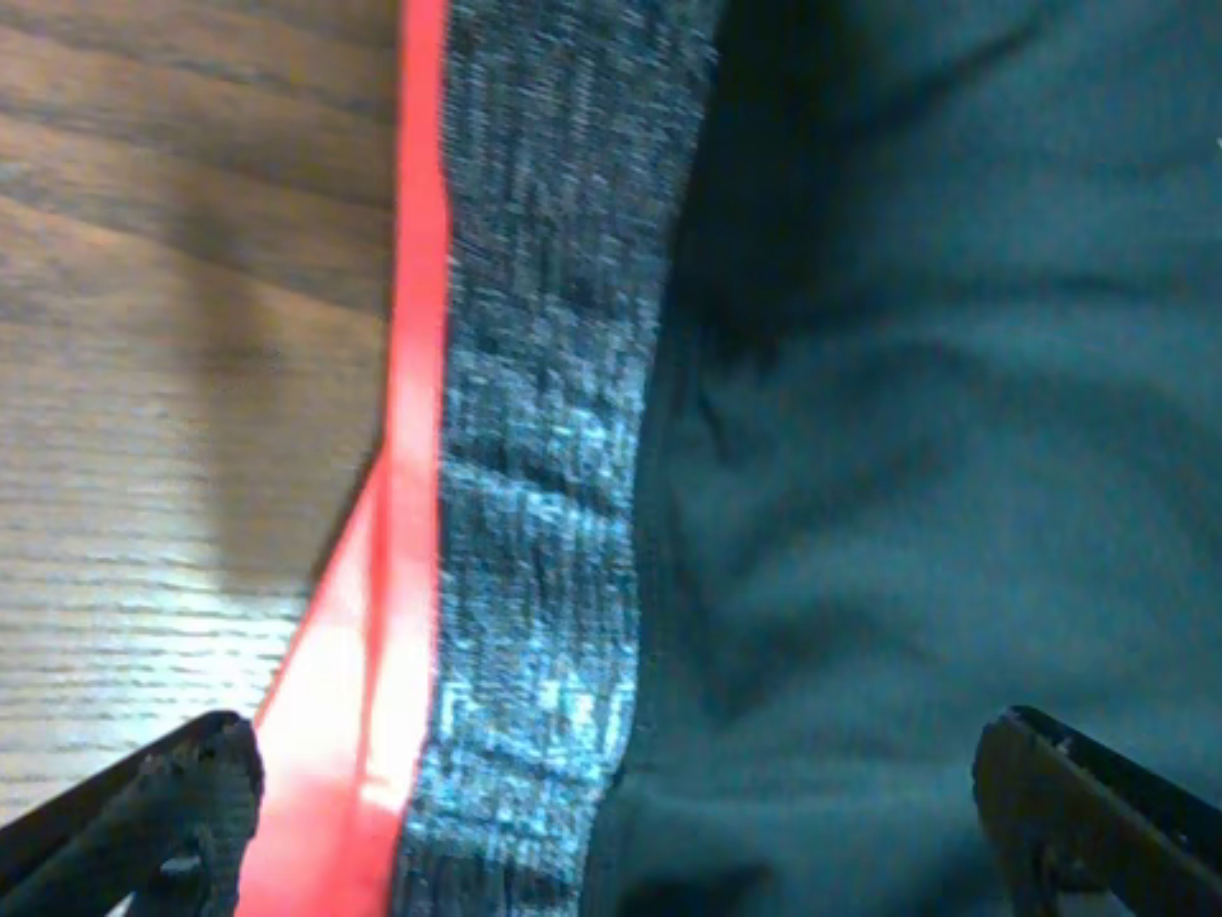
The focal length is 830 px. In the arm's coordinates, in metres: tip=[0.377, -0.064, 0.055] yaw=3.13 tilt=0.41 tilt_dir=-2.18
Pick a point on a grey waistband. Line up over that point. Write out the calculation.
Grey waistband: pixel (543, 513)
Spot straight below the gripper: (555, 632)
Offset right in the image ≈ -0.001 m
Offset up in the image ≈ 0.019 m
Image right, in the arm's axes = (cos(yaw), sin(yaw)) = (cos(3.13), sin(3.13)) = (-1.000, 0.012)
Image up, in the arm's axes = (-sin(yaw), cos(yaw)) = (-0.012, -1.000)
Move = offset right × image right + offset up × image up = -0.001 × (-1.000, 0.012) + 0.019 × (-0.012, -1.000) = (0.001, -0.019) m
Target = tip + move = (0.377, -0.064) + (0.001, -0.019) = (0.378, -0.083) m
Distance to move = √(0.001² + (-0.019)²) = 0.019 m
Lined up already (within 0.02 m)? 0.019 < 0.02, so yes
